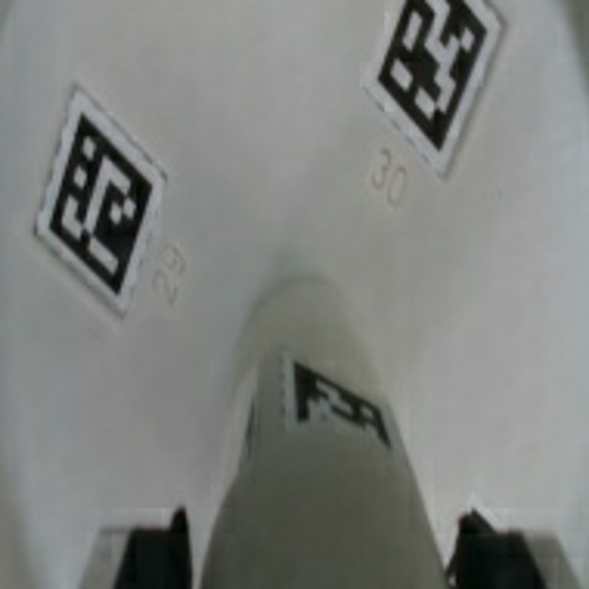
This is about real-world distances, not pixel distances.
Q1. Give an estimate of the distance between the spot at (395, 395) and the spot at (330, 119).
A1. About 1.9 inches.

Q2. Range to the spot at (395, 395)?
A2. About 5.6 inches.

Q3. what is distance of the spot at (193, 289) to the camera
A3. About 5.3 inches.

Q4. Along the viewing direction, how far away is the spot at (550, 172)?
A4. About 5.3 inches.

